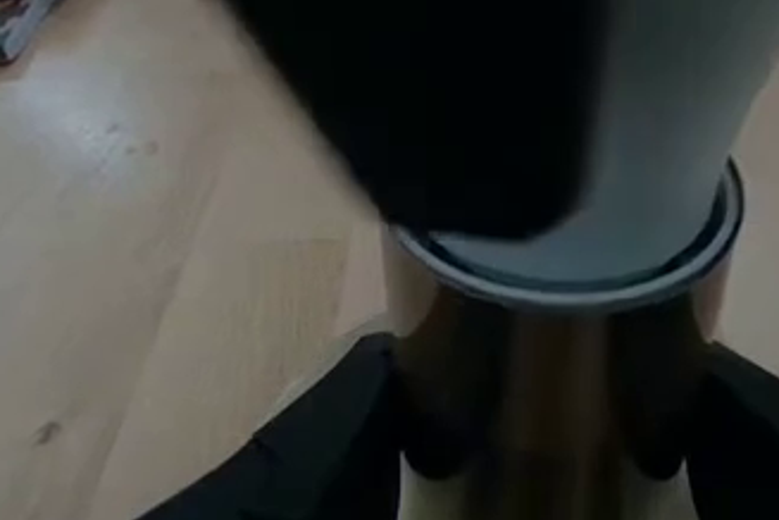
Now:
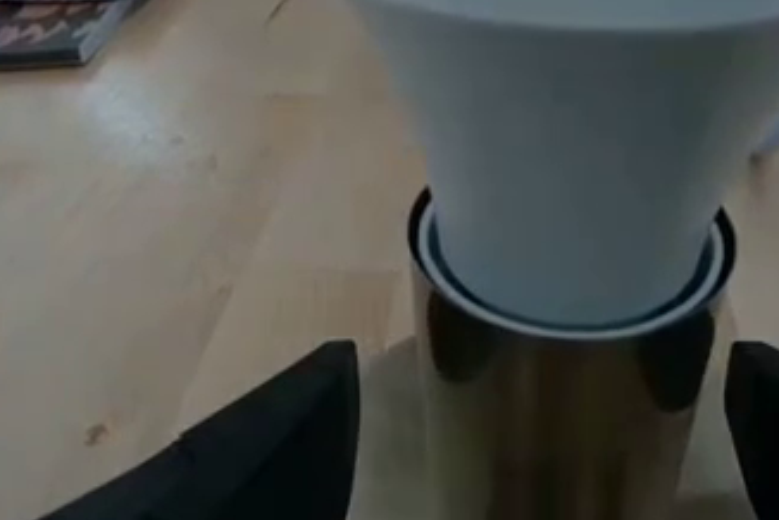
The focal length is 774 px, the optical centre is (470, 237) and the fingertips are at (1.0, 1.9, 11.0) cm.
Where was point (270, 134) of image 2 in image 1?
[208, 113]
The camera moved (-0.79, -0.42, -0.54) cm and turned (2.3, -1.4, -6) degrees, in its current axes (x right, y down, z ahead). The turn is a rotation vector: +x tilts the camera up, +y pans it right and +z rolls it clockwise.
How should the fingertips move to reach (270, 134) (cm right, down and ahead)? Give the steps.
In image 1: (208, 113)
Lens distortion: small
Without the rotation = (208, 113) rotated by (-2.3, 1.4, 6) degrees = (243, 120)
Disparity in x = 243 - 270 = -27 px
Pixels from centre = 243 - 470 = -227 px
Depth = (focal length × move right - pixels from centre × move ahead) / disparity = (774 × (-0.79) - (-227) × (-0.54)) / (-27) = (-611.46 - 122.58) / (-27) = -734.04 / (-27) = 27.2 cm
Right of the camera = (x - centre x) × depth / focal length = (270 - 470) × 27.2 / 774 = -7.0 cm
Down from the camera = (y - centre y) × depth / focal length = (134 - 237) × 27.2 / 774 = -3.6 cm
Offset = (right, down, depth) - fingertips = (-7.0, -3.6, 27.2) - (1.0, 1.9, 11.0) = (-8.0, -5.5, 16.2) cm
Between the fingers? no
